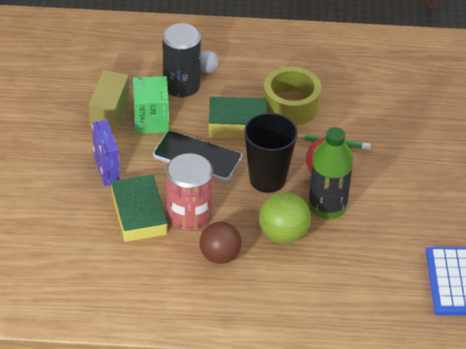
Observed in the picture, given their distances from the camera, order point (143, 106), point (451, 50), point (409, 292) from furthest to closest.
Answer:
point (451, 50) > point (143, 106) > point (409, 292)

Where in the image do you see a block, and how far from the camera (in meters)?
(109, 98), 2.404 meters

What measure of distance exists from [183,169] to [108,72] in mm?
326

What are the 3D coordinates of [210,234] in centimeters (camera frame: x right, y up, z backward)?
(-3.4, -9.3, -218.1)

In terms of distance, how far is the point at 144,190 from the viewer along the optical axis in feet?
7.486

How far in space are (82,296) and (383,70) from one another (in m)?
0.732

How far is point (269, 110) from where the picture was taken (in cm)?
244.2

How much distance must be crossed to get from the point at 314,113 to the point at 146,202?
0.366 m

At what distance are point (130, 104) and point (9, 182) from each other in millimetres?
272

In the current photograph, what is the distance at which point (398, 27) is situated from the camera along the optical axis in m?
2.631

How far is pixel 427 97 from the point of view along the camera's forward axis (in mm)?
2501

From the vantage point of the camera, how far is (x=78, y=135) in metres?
2.410

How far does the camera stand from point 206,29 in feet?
8.565

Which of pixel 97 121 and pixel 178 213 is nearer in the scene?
pixel 178 213

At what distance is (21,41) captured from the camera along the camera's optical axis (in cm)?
257.2

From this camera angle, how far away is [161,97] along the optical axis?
7.793 feet

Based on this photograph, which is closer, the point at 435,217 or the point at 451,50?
the point at 435,217

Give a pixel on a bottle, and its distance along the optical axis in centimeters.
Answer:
(330, 176), 222.1 centimeters

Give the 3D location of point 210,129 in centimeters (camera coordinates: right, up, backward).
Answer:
(-3.8, 7.8, -239.9)
